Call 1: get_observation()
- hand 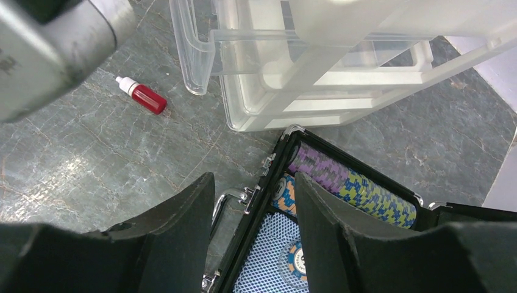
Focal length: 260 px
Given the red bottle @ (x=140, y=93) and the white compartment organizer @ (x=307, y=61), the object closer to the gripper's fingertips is the white compartment organizer.
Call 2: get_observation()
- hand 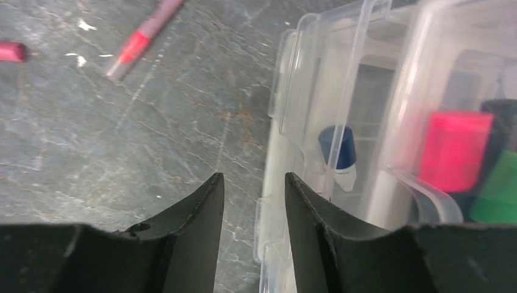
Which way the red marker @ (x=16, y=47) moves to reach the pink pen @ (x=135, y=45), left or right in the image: right.
